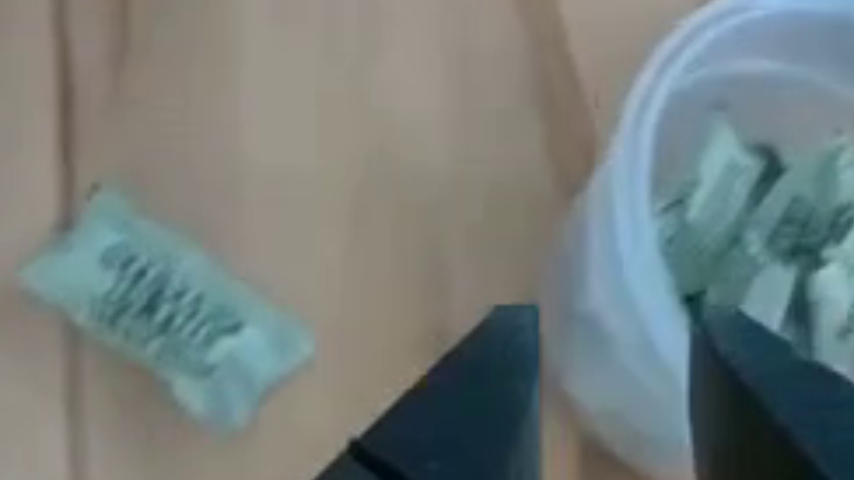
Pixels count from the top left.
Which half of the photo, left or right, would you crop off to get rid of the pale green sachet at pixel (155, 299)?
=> left
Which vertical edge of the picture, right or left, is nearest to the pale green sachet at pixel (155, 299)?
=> left
